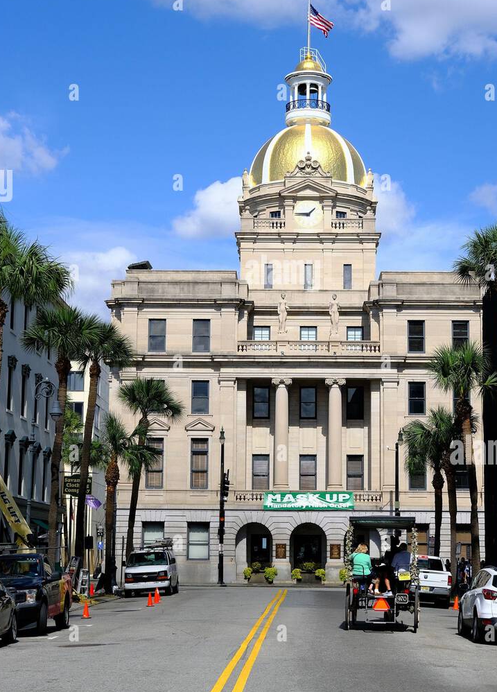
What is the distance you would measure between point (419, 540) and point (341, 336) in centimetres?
1483

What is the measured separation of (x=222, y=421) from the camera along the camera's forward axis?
73.7 m

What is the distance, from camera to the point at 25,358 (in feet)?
199

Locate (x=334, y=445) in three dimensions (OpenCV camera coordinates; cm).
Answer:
(530, 613, 7294)

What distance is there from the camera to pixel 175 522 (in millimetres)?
72318

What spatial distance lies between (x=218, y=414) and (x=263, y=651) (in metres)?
53.4

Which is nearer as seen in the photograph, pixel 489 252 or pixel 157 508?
pixel 489 252

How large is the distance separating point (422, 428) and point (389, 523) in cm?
886

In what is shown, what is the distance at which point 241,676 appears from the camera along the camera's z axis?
1582 centimetres

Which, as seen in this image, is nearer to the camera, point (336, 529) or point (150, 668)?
point (150, 668)

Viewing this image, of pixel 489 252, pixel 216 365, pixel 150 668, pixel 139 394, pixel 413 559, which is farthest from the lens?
pixel 216 365

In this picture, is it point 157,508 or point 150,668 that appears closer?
point 150,668

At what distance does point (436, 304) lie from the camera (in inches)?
2916

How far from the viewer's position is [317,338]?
7805cm

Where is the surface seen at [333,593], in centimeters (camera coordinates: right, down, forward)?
(397, 1153, 5530)

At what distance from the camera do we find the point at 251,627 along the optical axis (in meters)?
27.6

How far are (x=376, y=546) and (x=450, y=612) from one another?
100ft

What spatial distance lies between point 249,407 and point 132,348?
331 inches

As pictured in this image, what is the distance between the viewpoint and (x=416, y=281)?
74.7 metres

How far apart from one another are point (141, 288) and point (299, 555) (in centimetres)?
1959

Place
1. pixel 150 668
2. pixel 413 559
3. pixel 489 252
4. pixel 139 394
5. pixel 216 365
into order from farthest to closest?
pixel 216 365 > pixel 139 394 > pixel 489 252 > pixel 413 559 > pixel 150 668

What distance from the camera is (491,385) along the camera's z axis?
52.3m

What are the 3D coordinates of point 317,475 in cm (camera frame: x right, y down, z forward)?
(432, 812, 7441)
